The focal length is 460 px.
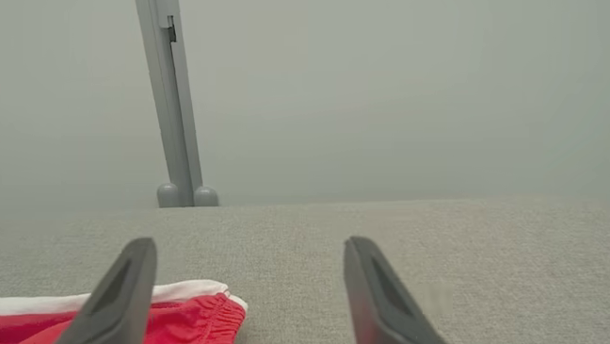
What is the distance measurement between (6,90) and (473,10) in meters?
0.69

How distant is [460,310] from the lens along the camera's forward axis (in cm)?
30.5

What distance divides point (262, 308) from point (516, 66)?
1.795 feet

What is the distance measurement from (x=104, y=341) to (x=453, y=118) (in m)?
0.70

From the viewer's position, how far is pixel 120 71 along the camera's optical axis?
68.2cm

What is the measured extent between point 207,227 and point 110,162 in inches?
16.61

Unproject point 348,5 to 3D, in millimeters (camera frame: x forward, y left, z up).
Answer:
(642, -55, 218)

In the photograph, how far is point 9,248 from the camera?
0.37 meters

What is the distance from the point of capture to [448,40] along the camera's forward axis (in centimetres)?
66.5

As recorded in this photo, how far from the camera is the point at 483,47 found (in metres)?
0.67

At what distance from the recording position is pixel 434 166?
0.75 meters

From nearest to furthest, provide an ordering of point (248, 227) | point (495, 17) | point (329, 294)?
1. point (329, 294)
2. point (248, 227)
3. point (495, 17)

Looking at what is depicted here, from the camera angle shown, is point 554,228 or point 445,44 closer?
point 554,228

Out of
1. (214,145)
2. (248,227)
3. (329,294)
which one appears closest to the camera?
(329,294)

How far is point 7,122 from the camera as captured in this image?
70.6 centimetres

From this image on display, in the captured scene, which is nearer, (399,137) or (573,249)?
(573,249)

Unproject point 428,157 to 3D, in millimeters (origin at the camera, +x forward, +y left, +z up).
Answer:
(742, -185, 20)

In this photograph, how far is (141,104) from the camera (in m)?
0.71

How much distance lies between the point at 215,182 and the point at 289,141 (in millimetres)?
142

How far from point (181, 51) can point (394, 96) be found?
0.31 metres

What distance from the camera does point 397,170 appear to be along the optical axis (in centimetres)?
75.1

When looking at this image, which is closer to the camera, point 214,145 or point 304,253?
point 304,253

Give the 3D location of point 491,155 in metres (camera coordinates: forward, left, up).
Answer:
(0.743, -0.277, 0.023)
